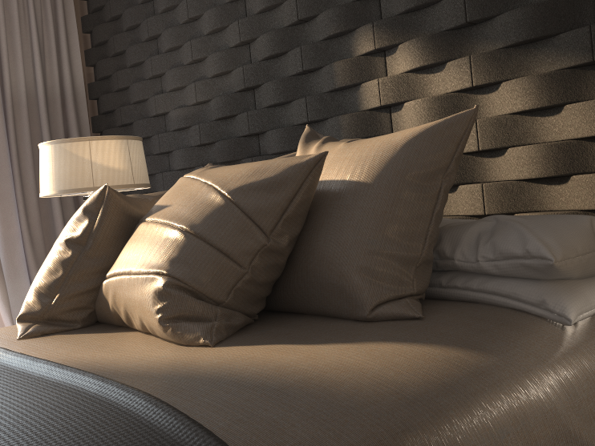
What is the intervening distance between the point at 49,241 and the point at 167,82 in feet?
4.23

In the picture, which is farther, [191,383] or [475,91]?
[475,91]

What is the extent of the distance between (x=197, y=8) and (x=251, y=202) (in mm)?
1962

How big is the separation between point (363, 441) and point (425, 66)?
154 centimetres

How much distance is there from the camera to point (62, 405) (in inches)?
43.4

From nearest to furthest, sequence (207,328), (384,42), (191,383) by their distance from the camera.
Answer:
(191,383), (207,328), (384,42)

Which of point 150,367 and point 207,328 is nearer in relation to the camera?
point 150,367

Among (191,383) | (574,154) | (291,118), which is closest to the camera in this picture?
(191,383)

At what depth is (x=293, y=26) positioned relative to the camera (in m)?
2.81

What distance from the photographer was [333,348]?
53.2 inches

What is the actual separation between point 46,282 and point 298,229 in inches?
28.2

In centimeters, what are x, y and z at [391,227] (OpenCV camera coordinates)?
(22, 1, 161)

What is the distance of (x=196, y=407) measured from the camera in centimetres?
110

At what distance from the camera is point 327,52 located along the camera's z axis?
8.73ft

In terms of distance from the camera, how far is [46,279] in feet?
6.32

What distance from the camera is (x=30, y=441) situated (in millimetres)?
972

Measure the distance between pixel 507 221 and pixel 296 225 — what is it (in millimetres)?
508

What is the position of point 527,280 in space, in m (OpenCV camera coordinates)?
(0.52, 0.13, 1.56)

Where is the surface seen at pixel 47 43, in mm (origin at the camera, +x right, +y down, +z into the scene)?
(-1470, -1064, 4263)

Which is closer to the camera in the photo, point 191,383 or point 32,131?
point 191,383

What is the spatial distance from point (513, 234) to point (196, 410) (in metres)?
0.87

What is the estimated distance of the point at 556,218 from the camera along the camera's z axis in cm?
165

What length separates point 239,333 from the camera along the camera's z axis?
1.60 metres
